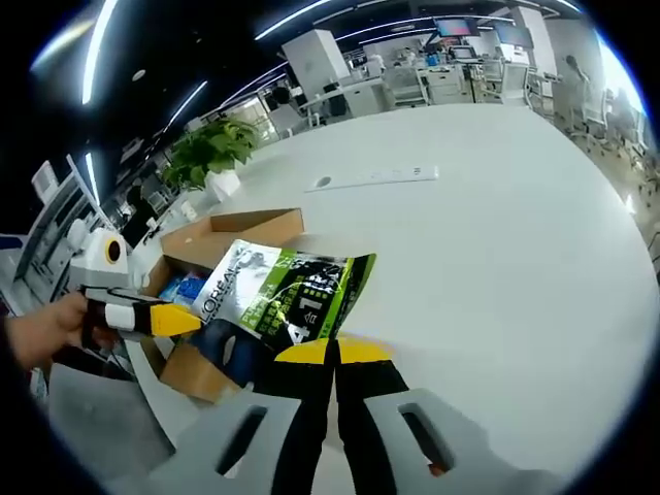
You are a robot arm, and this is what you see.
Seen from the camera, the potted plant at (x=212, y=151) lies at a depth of 0.59 m.
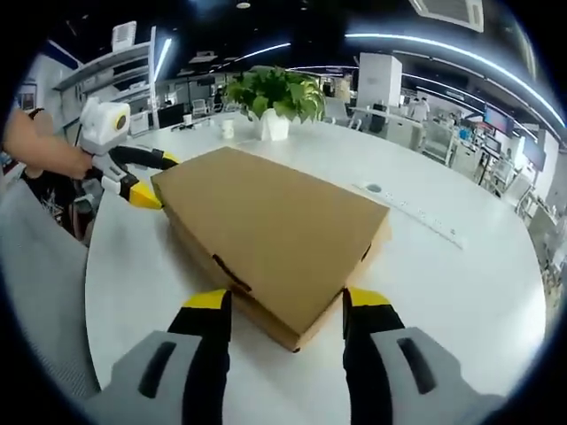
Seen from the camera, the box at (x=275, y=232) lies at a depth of 0.14 m.
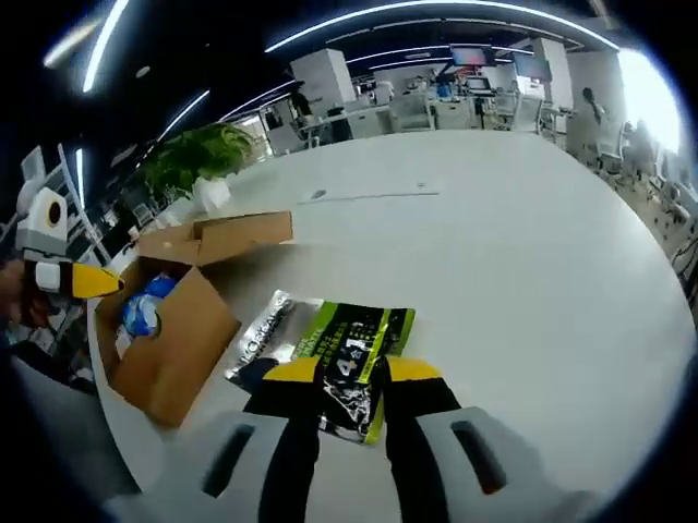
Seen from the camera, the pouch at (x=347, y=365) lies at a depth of 0.17 m.
